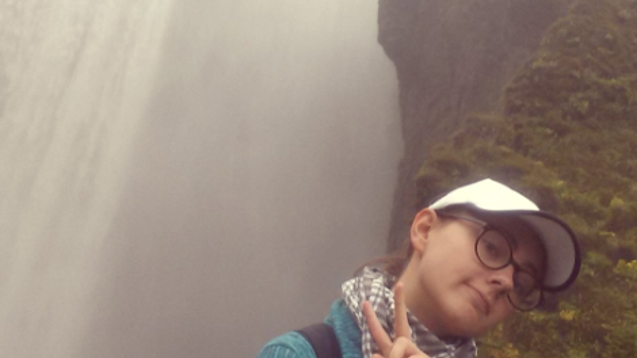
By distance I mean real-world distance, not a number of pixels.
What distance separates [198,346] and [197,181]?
858 centimetres

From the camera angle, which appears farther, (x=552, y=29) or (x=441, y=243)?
(x=552, y=29)

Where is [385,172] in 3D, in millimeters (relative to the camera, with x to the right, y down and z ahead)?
(3189, -301, 31923)

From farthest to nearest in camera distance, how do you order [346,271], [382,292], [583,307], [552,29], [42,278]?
[42,278] > [346,271] > [552,29] > [583,307] > [382,292]

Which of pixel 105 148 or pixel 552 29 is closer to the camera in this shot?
pixel 552 29

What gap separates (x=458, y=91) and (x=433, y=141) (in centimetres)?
204

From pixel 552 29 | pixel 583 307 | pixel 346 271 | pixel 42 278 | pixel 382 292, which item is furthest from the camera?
pixel 42 278

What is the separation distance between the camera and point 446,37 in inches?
997

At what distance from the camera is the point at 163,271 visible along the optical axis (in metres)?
36.5

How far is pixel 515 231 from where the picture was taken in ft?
5.41

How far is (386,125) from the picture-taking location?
32665 mm

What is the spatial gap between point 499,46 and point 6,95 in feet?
88.2

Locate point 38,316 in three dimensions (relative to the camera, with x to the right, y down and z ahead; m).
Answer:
(-14.71, 7.23, 36.71)

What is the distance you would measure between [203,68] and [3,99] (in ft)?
34.7

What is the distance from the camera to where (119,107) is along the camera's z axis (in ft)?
123

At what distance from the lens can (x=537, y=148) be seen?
11.3m

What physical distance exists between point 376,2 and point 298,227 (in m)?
14.1

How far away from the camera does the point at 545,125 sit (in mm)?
11714

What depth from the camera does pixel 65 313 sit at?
37122 millimetres

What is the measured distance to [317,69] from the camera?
3614 cm

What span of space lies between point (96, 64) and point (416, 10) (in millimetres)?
19083

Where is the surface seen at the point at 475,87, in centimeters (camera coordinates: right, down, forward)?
(532, -311, 2273)

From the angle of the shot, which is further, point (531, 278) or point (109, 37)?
point (109, 37)
